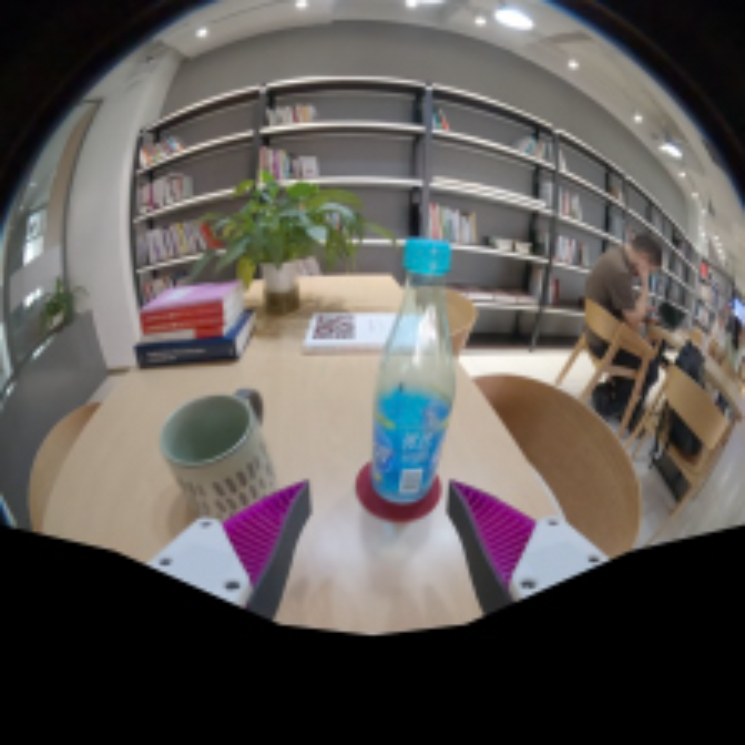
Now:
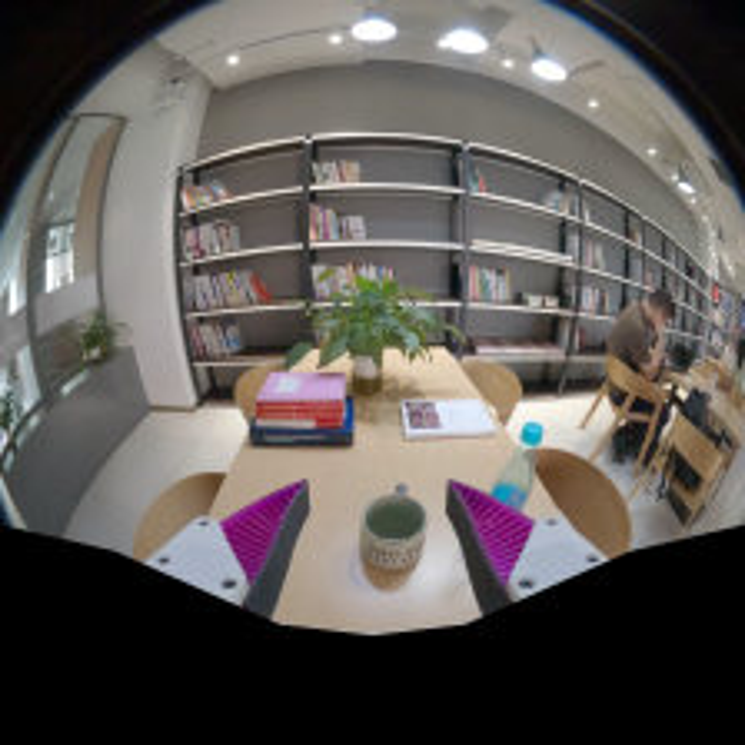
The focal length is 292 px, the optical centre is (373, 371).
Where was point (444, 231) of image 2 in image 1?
[403, 170]
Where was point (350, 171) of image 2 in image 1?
[305, 113]
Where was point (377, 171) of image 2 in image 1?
[333, 112]
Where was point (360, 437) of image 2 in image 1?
[252, 351]
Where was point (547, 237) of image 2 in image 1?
[518, 184]
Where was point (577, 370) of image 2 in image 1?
[551, 324]
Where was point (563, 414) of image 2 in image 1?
[537, 366]
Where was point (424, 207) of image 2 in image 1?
[382, 147]
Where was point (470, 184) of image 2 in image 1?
[432, 123]
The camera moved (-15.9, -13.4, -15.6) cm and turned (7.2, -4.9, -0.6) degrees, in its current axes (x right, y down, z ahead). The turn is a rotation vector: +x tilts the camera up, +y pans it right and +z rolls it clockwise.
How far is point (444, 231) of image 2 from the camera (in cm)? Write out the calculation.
Same point in image 1: (403, 170)
Lens distortion: too large to triangulate
Depth by eye: about 202.5 cm
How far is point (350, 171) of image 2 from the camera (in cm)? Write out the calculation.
Same point in image 1: (305, 113)
Lens distortion: too large to triangulate
Depth by eye: about 169.1 cm
